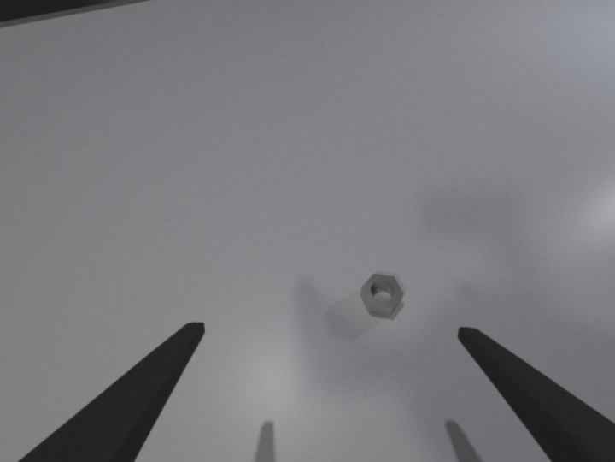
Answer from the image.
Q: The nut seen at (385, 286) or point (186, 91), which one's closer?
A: nut seen at (385, 286)
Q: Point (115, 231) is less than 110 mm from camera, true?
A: No
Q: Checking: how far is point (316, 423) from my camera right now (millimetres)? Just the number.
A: 181
